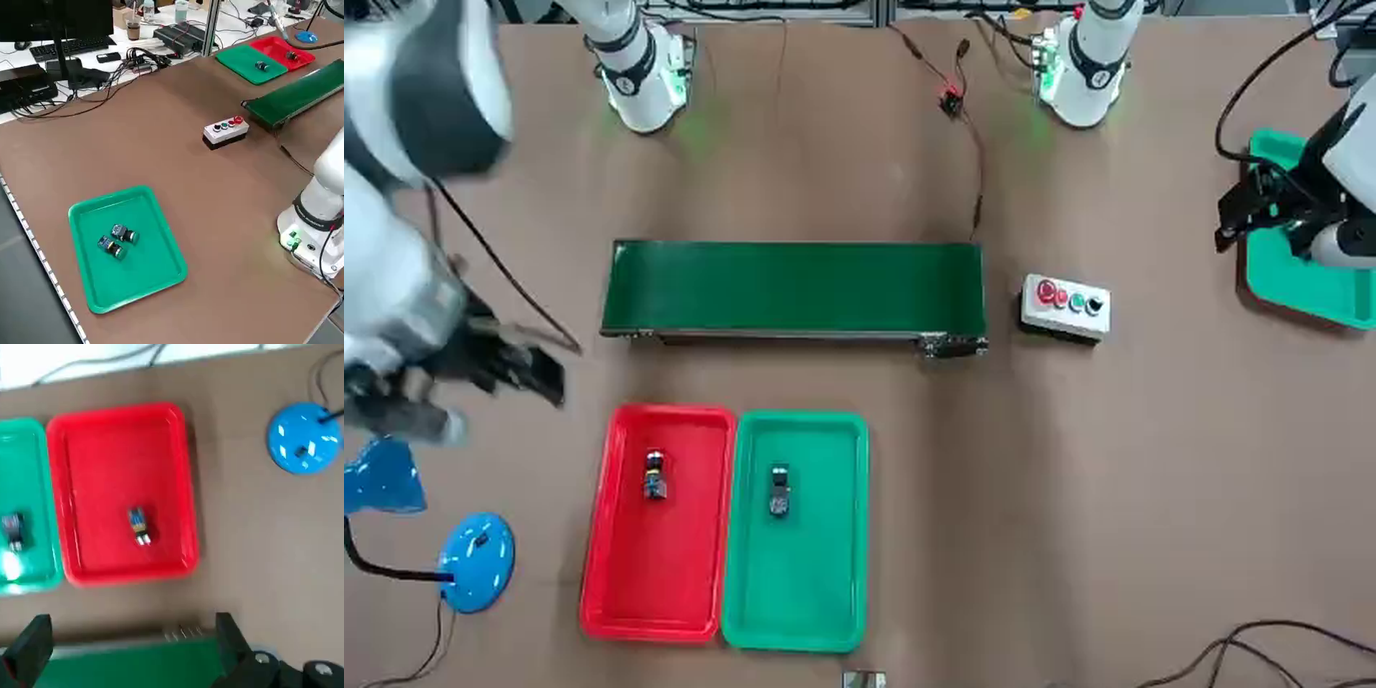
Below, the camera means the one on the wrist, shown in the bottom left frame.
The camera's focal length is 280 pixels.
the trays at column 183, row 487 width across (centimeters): 26.3
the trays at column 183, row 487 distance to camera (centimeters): 53.3
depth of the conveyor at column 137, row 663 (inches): 19.9
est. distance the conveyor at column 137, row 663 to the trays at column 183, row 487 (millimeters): 338
